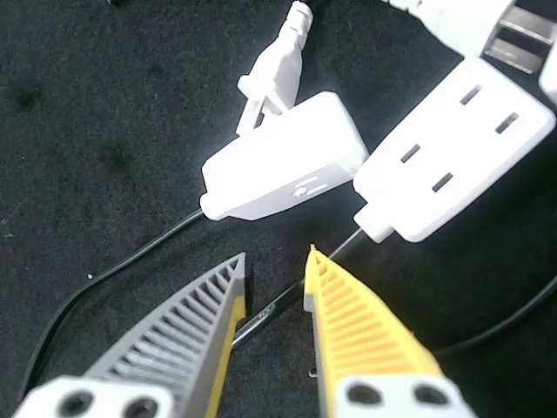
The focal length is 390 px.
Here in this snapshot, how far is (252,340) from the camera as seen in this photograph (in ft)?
0.471

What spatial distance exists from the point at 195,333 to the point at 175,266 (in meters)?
0.068

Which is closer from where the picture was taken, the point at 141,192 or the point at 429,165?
the point at 429,165

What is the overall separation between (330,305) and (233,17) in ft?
0.388

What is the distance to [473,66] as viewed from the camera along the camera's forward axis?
11.1cm

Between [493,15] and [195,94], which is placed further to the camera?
[195,94]

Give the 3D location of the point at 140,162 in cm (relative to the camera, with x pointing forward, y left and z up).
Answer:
(16.6, 5.4, 1.7)

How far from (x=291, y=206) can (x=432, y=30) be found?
0.237ft

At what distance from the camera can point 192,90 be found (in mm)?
161

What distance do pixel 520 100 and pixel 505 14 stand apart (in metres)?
0.027

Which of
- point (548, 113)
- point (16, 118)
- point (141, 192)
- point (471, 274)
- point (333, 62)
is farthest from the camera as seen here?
point (16, 118)

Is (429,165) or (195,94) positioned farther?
(195,94)

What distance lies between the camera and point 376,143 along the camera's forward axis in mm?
136

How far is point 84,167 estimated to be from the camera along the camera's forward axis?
176mm

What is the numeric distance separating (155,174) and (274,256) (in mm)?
61

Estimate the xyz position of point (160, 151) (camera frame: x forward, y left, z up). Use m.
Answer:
(0.164, 0.045, 0.022)

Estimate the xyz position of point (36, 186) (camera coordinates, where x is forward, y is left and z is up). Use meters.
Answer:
(0.184, 0.107, 0.008)

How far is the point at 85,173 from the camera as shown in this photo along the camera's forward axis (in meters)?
0.175

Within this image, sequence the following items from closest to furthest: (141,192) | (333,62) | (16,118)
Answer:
(333,62) < (141,192) < (16,118)

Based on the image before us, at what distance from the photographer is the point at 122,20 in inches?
6.95

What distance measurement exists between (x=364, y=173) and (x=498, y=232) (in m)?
0.045

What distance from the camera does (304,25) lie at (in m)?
0.141

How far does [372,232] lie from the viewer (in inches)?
4.84
